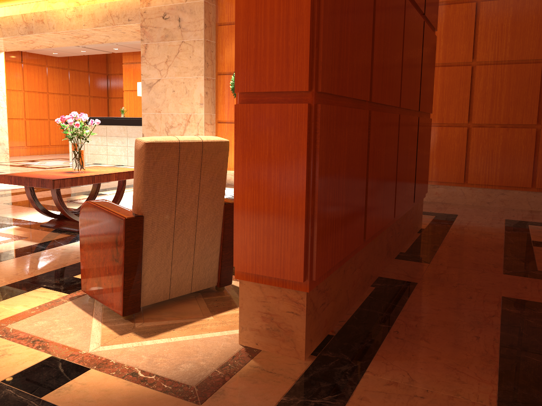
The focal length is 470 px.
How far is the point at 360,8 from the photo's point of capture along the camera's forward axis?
2.31 meters

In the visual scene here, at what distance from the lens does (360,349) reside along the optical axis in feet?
7.18

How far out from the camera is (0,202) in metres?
5.91

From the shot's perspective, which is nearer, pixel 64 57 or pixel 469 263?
pixel 469 263

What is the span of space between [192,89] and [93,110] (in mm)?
9382

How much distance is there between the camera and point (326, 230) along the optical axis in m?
2.10

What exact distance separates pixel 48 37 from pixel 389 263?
8902 mm

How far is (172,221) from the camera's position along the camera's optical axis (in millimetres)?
2507

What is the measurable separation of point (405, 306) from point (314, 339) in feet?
2.64

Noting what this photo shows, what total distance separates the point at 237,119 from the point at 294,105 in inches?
10.7

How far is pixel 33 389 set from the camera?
71.4 inches

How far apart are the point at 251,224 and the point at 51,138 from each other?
14.2 m

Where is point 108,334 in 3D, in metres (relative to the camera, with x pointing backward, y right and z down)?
(-2.30, -0.79, 0.74)

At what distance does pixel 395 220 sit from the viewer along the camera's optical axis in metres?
3.53

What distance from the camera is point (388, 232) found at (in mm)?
3438

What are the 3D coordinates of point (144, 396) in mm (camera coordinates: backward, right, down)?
(-1785, -483, 808)

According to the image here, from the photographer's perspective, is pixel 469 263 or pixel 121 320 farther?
pixel 469 263

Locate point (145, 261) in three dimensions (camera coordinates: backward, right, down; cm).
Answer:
(-245, -66, 40)

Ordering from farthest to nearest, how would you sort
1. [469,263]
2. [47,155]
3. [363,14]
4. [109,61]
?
[109,61], [47,155], [469,263], [363,14]

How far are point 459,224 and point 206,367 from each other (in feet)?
12.6

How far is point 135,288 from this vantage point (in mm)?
2425

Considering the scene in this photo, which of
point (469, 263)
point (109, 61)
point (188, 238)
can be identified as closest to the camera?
point (188, 238)

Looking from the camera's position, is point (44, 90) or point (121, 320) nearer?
point (121, 320)
